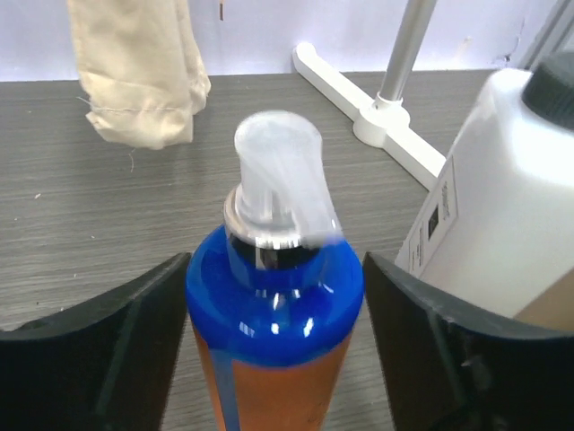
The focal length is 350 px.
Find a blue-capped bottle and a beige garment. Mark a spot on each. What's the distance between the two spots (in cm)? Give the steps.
Blue-capped bottle: pixel (273, 289), depth ~ 10.1 cm
Beige garment: pixel (144, 78), depth ~ 23.4 cm
Offset in the image plane ~ 14.5 cm
Depth offset = 23.4 - 10.1 = 13.3 cm
Straight-line distance = sqrt(offset in the image plane**2 + depth offset**2) = sqrt(14.5**2 + 13.3**2) = 19.7 cm
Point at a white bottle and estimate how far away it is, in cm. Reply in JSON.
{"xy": [489, 240], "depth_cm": 13.8}
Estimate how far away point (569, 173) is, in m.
0.110
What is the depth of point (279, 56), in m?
0.471
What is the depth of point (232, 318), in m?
0.101
